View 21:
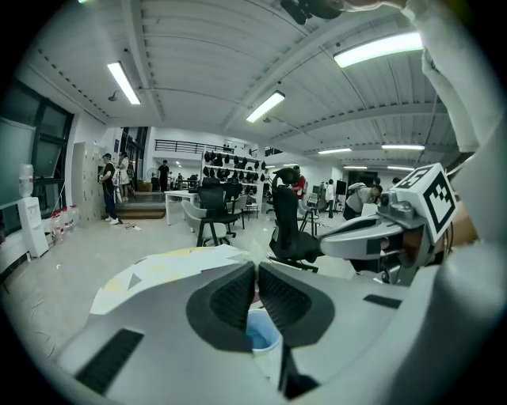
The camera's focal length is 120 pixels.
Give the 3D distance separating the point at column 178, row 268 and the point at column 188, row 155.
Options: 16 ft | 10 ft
16 ft
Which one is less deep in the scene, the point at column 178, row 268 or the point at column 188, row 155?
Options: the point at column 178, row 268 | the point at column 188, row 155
the point at column 178, row 268
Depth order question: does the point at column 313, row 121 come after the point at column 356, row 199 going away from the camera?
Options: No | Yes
Yes
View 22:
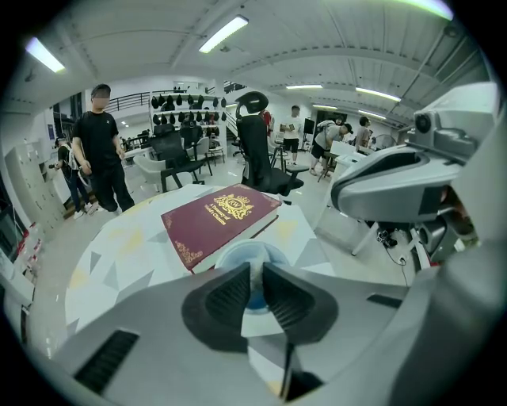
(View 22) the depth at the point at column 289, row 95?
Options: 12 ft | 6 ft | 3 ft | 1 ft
12 ft
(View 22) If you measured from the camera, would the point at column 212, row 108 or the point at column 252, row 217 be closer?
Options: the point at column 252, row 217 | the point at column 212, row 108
the point at column 252, row 217
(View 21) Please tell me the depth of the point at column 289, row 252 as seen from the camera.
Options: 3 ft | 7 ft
3 ft
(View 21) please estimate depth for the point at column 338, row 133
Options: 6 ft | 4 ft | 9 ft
9 ft
